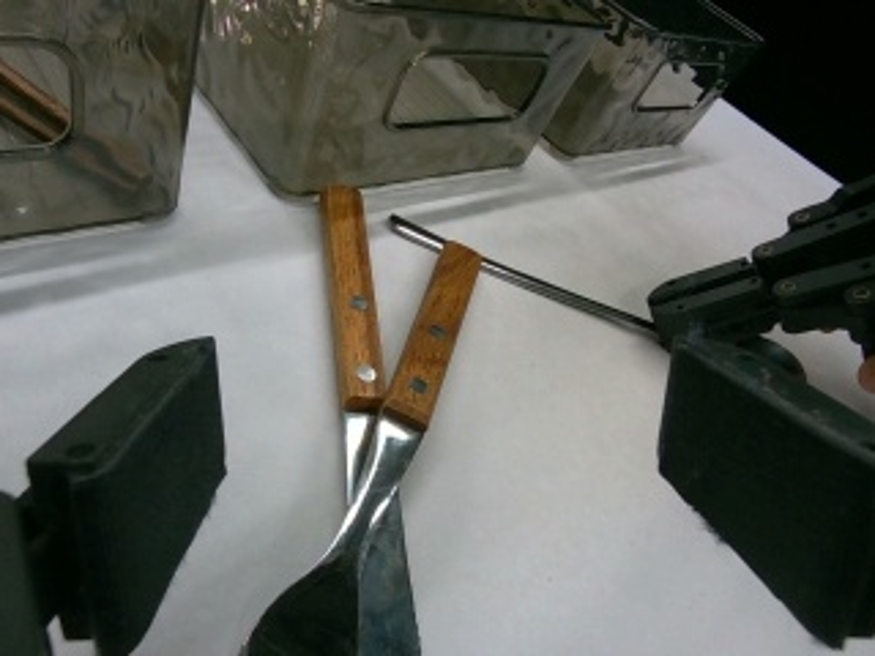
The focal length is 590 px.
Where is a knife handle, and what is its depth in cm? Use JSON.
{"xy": [419, 381], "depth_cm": 16.3}
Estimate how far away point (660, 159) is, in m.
0.387
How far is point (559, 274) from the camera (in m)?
0.256
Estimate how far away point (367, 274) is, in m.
0.197
